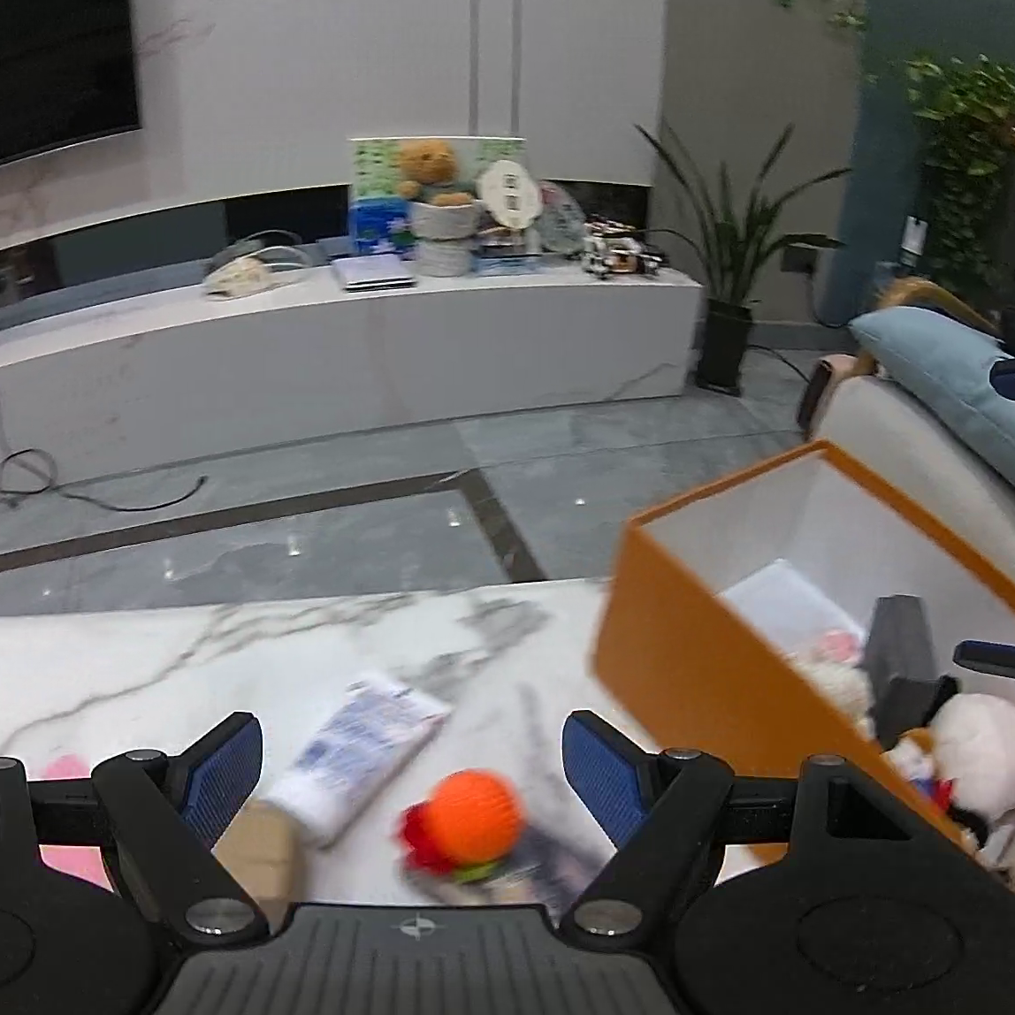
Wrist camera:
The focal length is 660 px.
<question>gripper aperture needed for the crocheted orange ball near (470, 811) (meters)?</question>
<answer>approx. 0.040 m</answer>
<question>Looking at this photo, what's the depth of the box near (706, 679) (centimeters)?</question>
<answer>approx. 30.1 cm</answer>
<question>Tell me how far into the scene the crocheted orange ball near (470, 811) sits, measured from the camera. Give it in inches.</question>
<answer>approx. 10.6 in</answer>
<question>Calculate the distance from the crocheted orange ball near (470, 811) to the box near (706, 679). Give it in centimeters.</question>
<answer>approx. 13.3 cm</answer>
